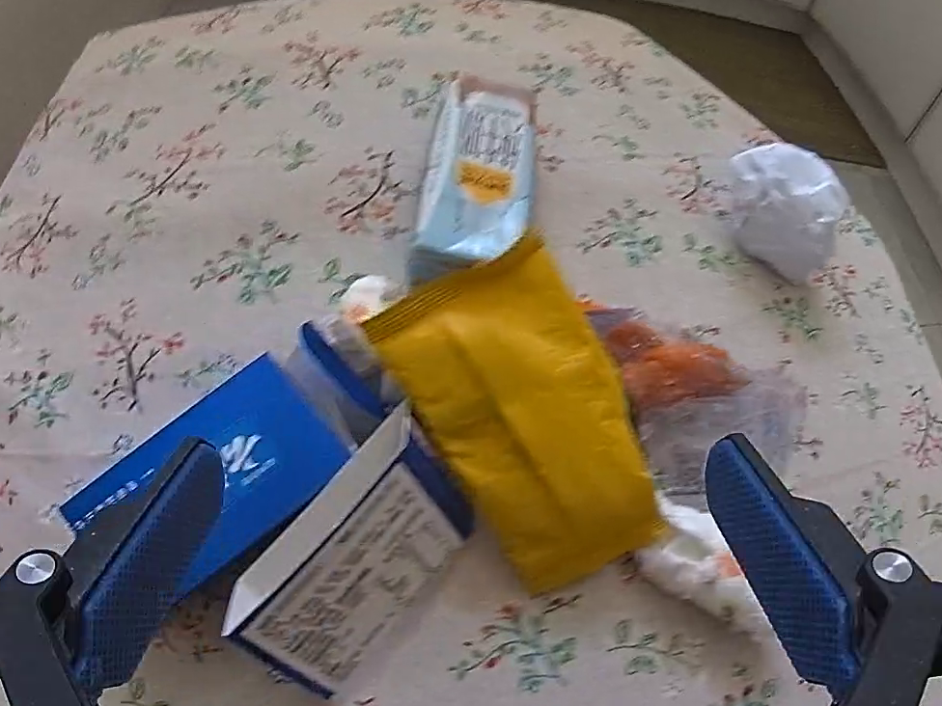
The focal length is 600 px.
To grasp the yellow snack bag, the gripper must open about seven centimetres.
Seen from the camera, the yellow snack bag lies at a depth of twenty-one centimetres.
